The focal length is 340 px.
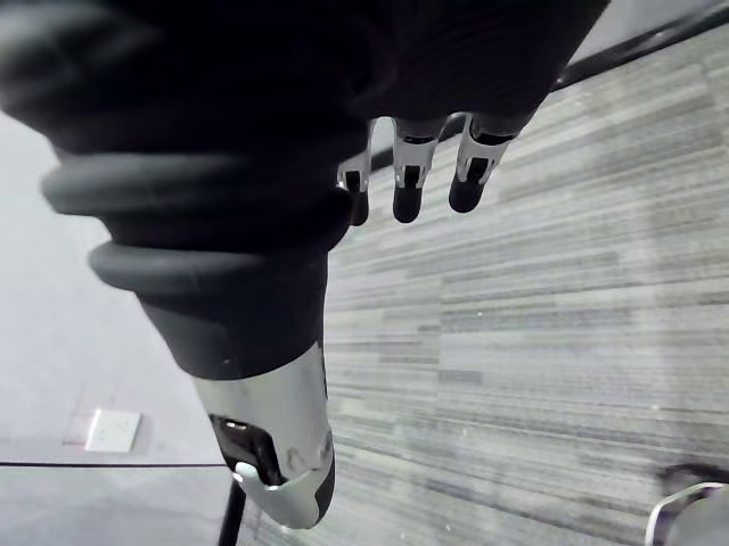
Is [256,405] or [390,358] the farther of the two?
[390,358]

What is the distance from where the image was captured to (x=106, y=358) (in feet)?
2.558

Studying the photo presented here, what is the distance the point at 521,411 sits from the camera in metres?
0.611

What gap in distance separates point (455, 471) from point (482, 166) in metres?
0.665

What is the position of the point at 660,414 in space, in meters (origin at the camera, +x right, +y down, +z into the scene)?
(0.435, 0.185, 0.489)

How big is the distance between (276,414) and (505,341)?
2.226ft

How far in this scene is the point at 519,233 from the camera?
0.724 meters

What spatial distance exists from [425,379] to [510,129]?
71.2 cm

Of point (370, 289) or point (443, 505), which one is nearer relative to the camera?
point (443, 505)

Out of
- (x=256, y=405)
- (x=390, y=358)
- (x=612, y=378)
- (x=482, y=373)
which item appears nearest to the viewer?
(x=256, y=405)

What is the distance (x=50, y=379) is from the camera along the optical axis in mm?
704

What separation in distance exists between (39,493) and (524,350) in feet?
3.236

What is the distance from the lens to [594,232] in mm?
625

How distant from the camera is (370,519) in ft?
2.431

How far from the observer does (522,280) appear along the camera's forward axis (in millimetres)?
687

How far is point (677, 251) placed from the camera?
1.759 ft

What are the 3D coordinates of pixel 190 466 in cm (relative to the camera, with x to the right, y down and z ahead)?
(-42.4, 46.4, 87.6)

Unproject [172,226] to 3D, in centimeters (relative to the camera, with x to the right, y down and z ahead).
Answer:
(-2.5, -0.8, 4.7)

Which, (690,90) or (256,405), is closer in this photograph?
(256,405)

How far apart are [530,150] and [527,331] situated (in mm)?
415

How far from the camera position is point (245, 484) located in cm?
7.8

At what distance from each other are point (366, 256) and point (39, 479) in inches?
35.48

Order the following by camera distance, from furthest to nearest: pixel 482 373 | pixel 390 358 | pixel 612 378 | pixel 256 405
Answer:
pixel 390 358, pixel 482 373, pixel 612 378, pixel 256 405
